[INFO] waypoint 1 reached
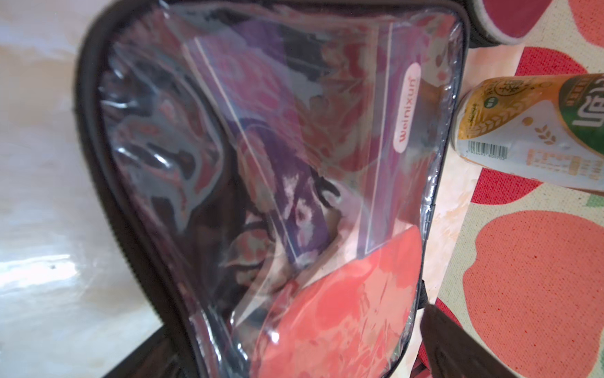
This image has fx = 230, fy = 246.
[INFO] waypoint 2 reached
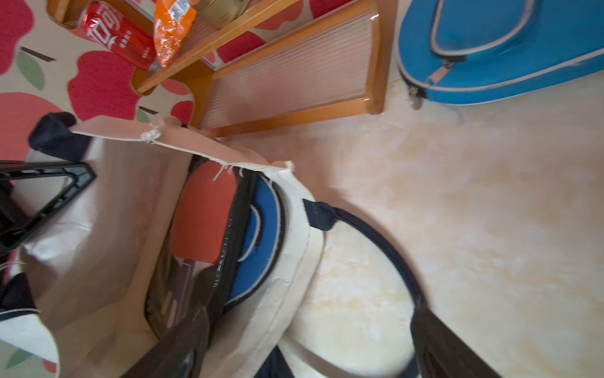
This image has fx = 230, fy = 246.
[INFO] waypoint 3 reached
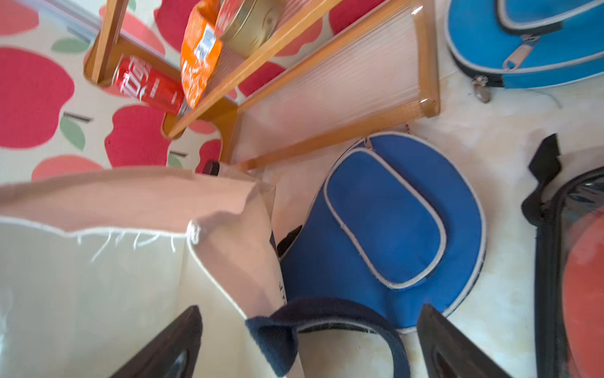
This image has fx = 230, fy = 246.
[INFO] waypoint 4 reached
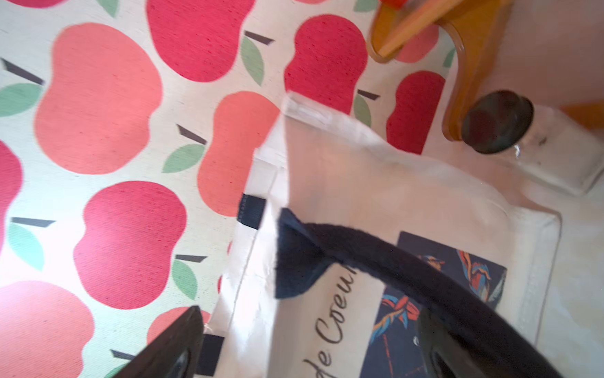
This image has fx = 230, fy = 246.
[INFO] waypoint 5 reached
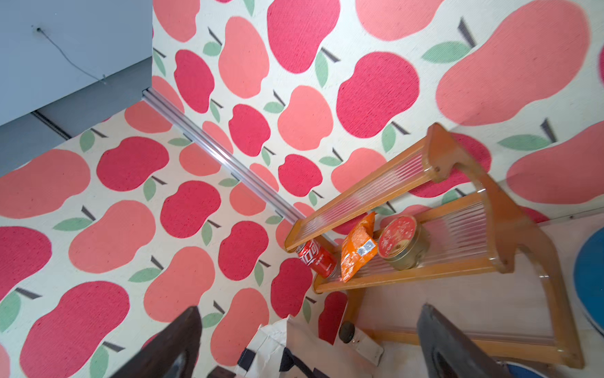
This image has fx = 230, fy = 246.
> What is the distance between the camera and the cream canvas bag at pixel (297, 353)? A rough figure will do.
0.46 m, roughly.
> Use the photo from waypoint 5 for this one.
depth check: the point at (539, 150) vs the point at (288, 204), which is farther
My answer is the point at (288, 204).
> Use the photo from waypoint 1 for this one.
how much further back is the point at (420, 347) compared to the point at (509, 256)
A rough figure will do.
Roughly 0.05 m.
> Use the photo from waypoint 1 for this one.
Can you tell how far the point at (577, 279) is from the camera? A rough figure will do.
0.25 m or so.
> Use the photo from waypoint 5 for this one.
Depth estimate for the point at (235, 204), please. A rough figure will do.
It's 0.83 m away.
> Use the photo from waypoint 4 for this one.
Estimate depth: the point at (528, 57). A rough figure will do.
Its depth is about 0.26 m.
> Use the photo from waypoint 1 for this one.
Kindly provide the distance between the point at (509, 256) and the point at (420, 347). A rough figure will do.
Roughly 0.17 m.
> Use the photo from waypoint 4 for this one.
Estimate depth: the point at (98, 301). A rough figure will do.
Estimated at 0.36 m.
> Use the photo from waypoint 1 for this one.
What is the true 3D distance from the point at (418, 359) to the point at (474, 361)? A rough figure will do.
Just about 0.36 m.
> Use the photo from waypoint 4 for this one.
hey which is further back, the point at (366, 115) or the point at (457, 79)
I think the point at (366, 115).
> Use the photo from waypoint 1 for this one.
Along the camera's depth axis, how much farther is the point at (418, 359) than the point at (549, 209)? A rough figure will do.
Roughly 0.08 m farther from the camera.
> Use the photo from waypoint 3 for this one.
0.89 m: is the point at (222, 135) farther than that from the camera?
Nope.
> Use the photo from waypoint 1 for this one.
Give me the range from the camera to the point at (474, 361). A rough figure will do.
Its depth is about 0.07 m.
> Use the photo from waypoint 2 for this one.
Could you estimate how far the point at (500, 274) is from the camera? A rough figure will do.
I'd estimate 0.20 m.
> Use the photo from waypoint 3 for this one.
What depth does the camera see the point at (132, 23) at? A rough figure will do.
0.53 m.
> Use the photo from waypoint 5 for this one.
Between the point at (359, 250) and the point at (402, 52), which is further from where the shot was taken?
I think the point at (359, 250).
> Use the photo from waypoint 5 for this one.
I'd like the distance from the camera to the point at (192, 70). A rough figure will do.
About 0.70 m.
